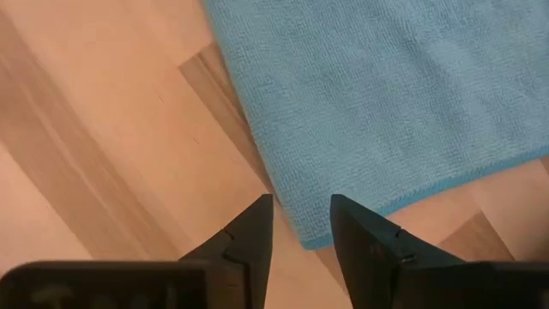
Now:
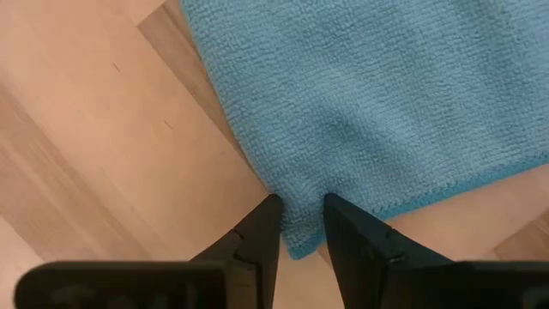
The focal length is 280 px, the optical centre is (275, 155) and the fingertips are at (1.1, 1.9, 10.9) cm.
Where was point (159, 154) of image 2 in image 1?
[188, 164]
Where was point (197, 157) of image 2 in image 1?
[217, 167]
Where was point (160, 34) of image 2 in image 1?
[196, 76]
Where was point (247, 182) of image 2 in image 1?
[255, 187]
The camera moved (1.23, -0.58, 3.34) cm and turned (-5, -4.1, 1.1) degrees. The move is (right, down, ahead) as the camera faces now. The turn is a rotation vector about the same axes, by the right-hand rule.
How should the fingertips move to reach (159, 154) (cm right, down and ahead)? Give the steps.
Same point in image 1: (188, 164)
Lens distortion: small
Without the rotation = (188, 164) rotated by (5, 4.1, -1.1) degrees = (209, 141)
Shift in x = 209 − 159 = 50 px
Pixels from centre = 209 − 275 = -66 px
Depth = (focal length × move right − pixels from centre × move ahead) / shift = (280 × 1.23 − (-66) × 3.34) / 50 = (344.4 − (-220.44)) / 50 = 564.84 / 50 = 11.3 cm
Right of the camera = (x − centre x) × depth / focal length = (159 − 275) × 11.3 / 280 = -4.7 cm
Down from the camera = (y − centre y) × depth / focal length = (154 − 155) × 11.3 / 280 = 0.0 cm
Offset = (right, down, depth) − fingertips = (-4.7, 0.0, 11.3) − (1.1, 1.9, 10.9) = (-5.8, -1.9, 0.4) cm
Between the fingers? no
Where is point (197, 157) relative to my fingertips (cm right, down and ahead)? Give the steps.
Same point in image 1: (217, 167)
Lens distortion: small
Without the rotation = (217, 167) rotated by (5, 4.1, -1.1) degrees = (238, 143)
Shift in x = 238 − 197 = 41 px
Pixels from centre = 238 − 275 = -37 px
Depth = (focal length × move right − pixels from centre × move ahead) / shift = (280 × 1.23 − (-37) × 3.34) / 41 = (344.4 − (-123.58)) / 41 = 467.98 / 41 = 11.4 cm
Right of the camera = (x − centre x) × depth / focal length = (197 − 275) × 11.4 / 280 = -3.2 cm
Down from the camera = (y − centre y) × depth / focal length = (157 − 155) × 11.4 / 280 = 0.1 cm
Offset = (right, down, depth) − fingertips = (-3.2, 0.1, 11.4) − (1.1, 1.9, 10.9) = (-4.3, -1.8, 0.5) cm
Between the fingers? maybe
